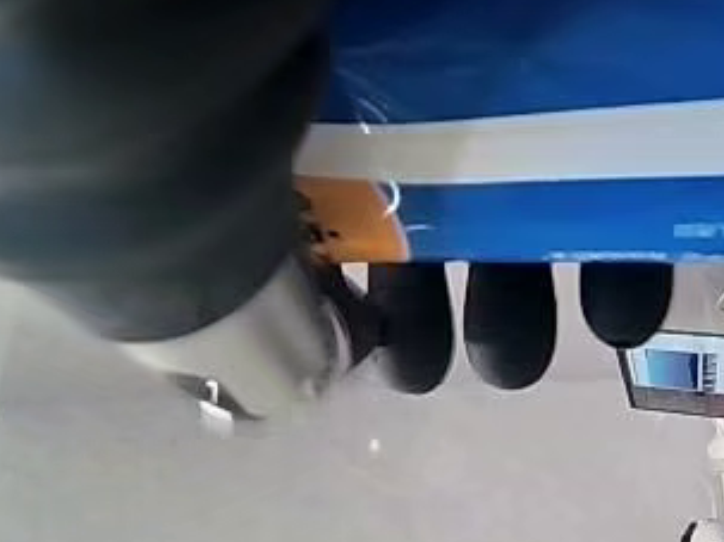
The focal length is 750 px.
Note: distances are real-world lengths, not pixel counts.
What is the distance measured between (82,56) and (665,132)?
5.4cm

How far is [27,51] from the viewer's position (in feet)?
0.191

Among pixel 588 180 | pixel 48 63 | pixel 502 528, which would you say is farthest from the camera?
pixel 502 528

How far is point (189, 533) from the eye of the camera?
143.5 cm

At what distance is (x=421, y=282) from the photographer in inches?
5.29

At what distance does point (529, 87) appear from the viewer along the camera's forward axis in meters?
0.078

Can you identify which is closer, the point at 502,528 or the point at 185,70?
the point at 185,70

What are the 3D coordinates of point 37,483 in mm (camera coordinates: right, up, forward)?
(-653, -431, 1617)

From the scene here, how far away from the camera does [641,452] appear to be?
3.887ft

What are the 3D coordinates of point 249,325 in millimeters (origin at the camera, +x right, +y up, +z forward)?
(-13, -6, 89)

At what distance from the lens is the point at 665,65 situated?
0.242 feet

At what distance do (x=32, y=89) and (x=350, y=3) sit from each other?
35 millimetres

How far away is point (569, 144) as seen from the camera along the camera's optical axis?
0.263ft

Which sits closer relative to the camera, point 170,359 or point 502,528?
point 170,359

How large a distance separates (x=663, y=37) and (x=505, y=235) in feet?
0.093

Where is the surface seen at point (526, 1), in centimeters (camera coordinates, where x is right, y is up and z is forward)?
(1.7, 2.7, 7.6)

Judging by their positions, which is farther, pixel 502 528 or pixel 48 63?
pixel 502 528

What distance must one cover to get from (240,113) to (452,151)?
0.029 m

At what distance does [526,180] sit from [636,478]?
3.998ft

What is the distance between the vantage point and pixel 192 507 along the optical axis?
4.777 ft

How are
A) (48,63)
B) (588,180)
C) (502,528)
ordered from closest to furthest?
(48,63) → (588,180) → (502,528)

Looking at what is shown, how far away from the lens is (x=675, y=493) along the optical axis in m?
1.150

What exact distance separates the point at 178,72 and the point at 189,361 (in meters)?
0.043
